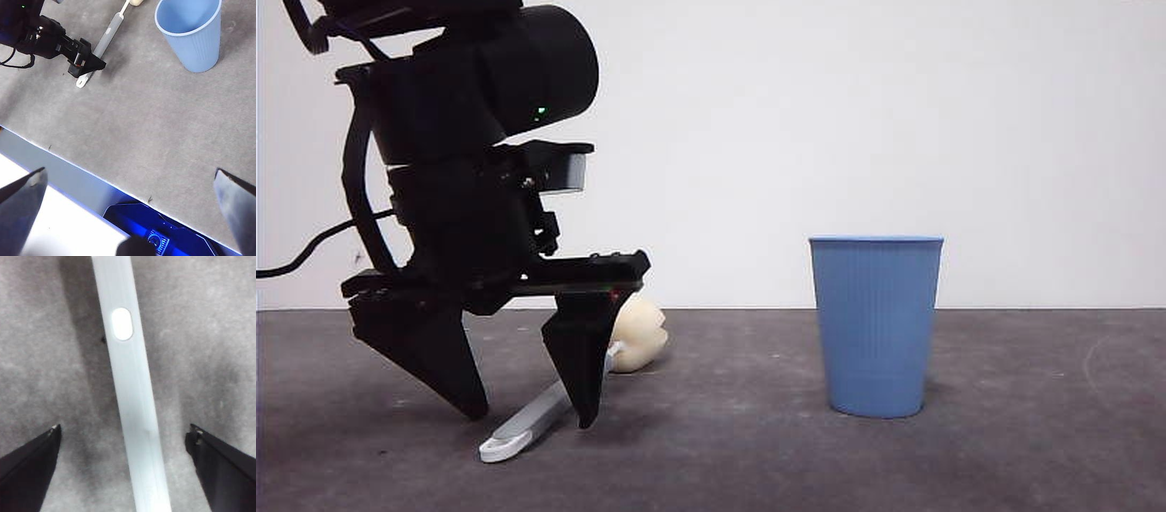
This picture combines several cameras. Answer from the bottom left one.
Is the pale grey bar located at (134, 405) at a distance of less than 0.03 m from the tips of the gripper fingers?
yes
